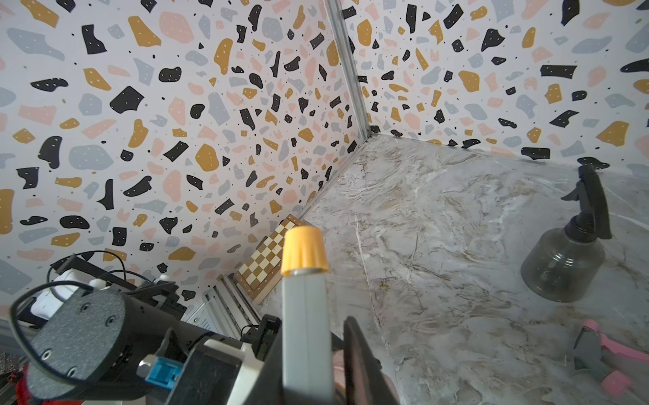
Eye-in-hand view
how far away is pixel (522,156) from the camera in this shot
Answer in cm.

60.7 cm

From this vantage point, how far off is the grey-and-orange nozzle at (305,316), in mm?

67 mm

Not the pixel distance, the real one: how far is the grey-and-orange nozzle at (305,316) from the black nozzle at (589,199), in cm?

42.0 cm

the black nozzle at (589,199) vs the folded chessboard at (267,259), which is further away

the folded chessboard

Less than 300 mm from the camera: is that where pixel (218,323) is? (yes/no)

no

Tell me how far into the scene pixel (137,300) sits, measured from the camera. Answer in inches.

6.5 in

